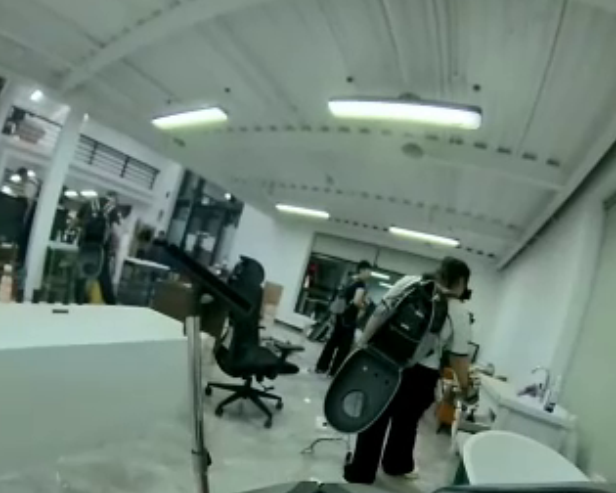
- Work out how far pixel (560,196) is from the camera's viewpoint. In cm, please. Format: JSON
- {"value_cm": 250.5}
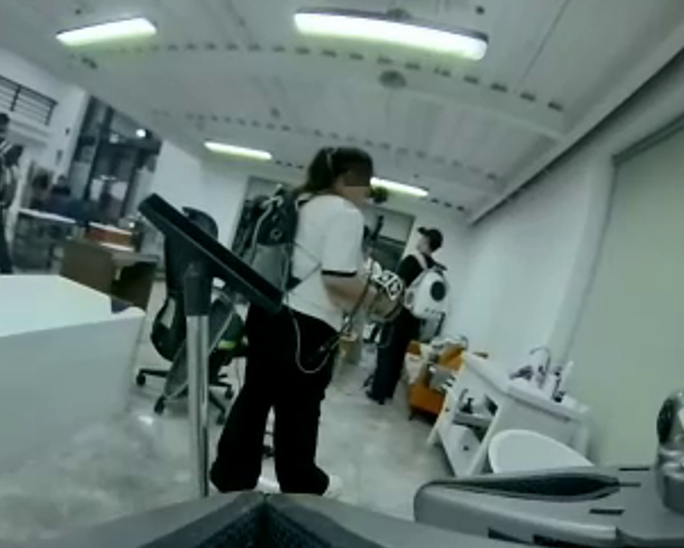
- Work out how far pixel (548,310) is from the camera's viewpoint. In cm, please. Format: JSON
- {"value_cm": 259.4}
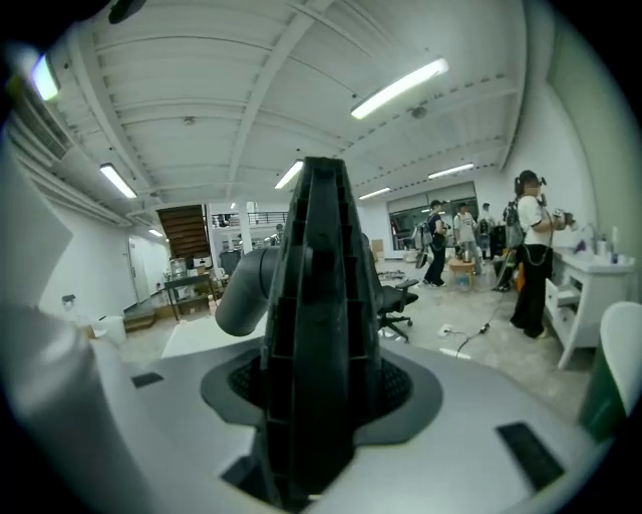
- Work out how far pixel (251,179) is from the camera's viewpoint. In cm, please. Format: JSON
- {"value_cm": 317.6}
